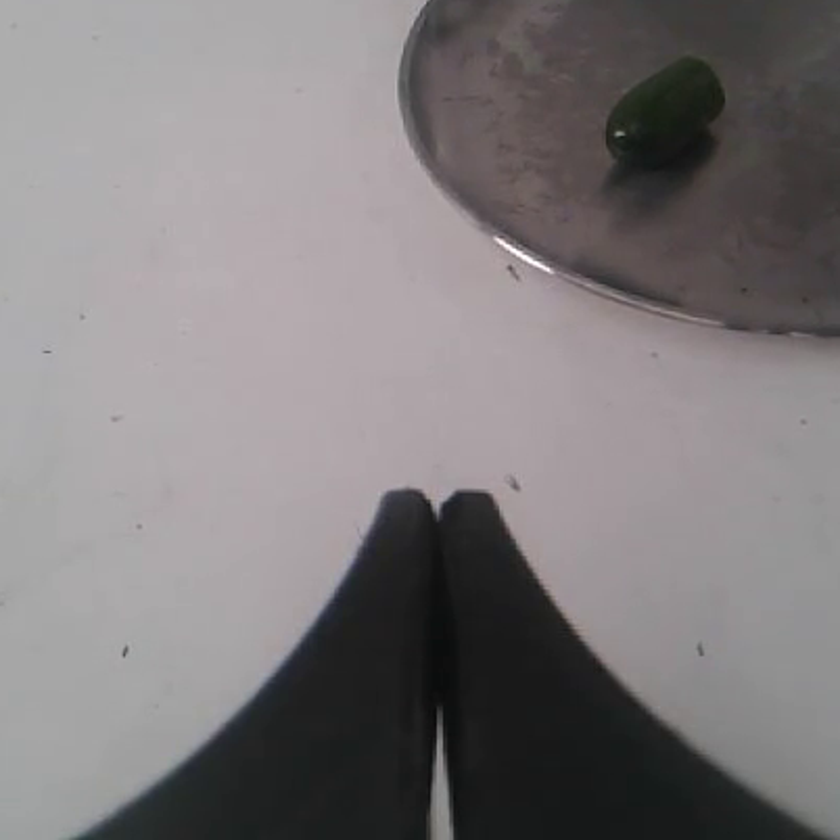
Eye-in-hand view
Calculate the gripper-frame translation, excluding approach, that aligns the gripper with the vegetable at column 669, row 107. 7.5 cm right / 1.3 cm up
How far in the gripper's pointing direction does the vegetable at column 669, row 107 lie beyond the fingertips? roughly 22.0 cm
